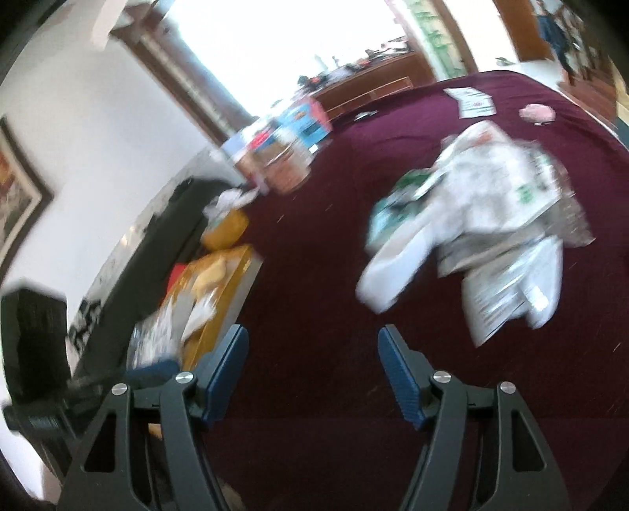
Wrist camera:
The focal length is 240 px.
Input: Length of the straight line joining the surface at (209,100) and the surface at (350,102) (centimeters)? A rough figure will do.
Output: 99
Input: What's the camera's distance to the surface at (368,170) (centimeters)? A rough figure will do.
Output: 37
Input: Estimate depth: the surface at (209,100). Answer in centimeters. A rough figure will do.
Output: 127
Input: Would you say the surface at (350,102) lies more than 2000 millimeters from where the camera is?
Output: No
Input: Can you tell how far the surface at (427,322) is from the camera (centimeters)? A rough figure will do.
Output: 16
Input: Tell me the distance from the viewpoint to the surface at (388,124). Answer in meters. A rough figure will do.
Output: 0.46
